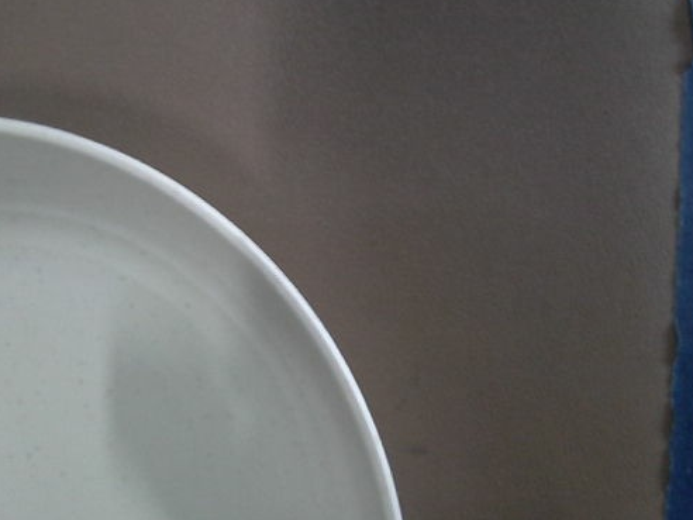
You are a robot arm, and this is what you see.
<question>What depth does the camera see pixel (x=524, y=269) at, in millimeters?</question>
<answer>Somewhere near 160 mm.</answer>
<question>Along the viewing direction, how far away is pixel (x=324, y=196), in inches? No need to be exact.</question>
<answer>About 6 in.</answer>
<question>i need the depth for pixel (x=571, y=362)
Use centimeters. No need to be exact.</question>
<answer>That's 16 cm.</answer>
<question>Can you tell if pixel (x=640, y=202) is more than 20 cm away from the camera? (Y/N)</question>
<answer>N.</answer>
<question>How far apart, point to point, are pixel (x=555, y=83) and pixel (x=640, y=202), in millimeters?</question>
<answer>Straight line: 34 mm.</answer>
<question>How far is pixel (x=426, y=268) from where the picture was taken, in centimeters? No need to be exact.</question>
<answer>16 cm.</answer>
